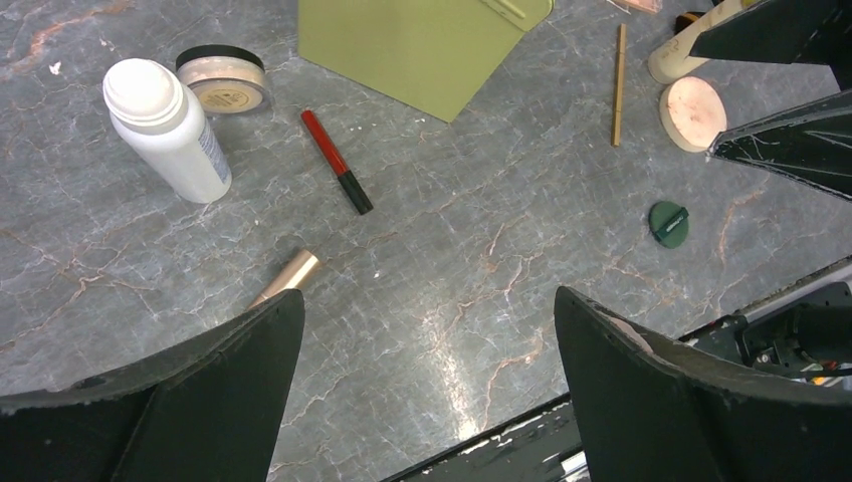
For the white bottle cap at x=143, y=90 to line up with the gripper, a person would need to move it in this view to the right.
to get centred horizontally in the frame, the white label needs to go right.
